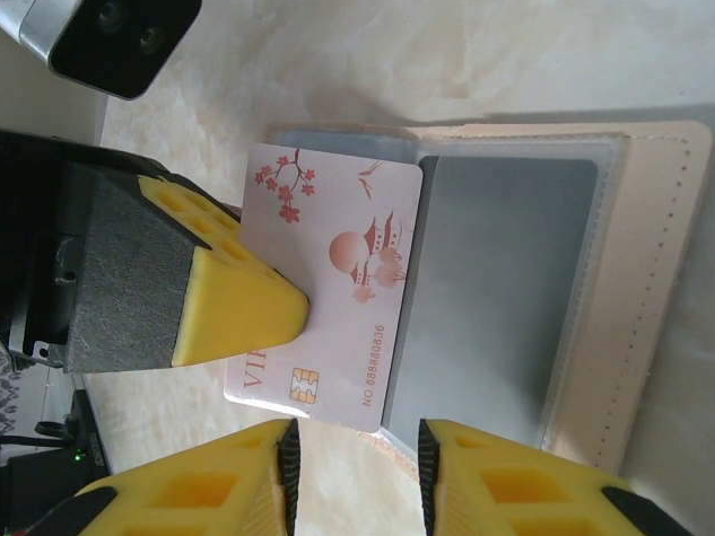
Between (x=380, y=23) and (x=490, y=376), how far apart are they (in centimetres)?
12.9

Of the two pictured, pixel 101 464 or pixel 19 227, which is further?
pixel 101 464

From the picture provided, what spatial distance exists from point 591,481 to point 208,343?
0.319 ft

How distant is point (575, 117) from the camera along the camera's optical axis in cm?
10.7

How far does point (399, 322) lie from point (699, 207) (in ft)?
0.266

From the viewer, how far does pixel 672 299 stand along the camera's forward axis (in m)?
0.089

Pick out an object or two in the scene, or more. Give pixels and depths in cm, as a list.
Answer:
- white credit card (336, 292): 14.0 cm

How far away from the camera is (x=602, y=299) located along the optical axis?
9.9cm

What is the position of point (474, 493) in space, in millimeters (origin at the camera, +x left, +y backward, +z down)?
(-17, -62, 32)

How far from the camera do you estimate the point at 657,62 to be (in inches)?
3.71

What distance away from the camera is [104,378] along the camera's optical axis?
0.420 m

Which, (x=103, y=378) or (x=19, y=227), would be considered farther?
(x=103, y=378)

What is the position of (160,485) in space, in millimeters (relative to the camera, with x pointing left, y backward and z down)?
(30, -67, 33)

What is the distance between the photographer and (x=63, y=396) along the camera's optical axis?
548 millimetres

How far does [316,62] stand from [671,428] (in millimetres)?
177

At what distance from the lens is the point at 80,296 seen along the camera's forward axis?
12.2 centimetres

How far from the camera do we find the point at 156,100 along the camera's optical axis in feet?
1.169

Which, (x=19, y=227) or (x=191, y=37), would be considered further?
(x=191, y=37)
